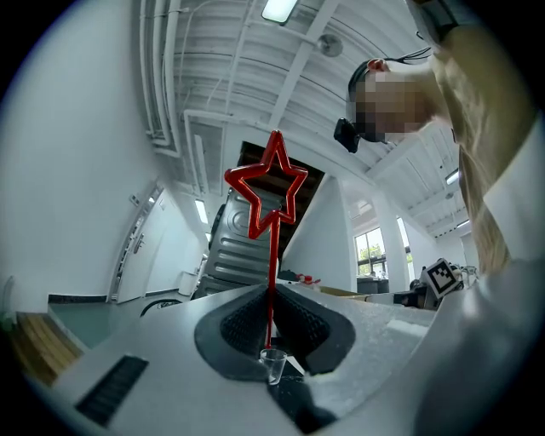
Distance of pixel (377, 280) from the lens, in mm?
I'd say 1303 mm.
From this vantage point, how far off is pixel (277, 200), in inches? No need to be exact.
48 in or so.
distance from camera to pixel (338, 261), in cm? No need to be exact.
Pixel (338, 261) sits about 133 cm away.
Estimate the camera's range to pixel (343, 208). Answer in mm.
1479 mm from the camera.
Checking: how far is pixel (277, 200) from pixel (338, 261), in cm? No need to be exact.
Looks like 96 cm.
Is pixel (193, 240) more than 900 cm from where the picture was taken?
no
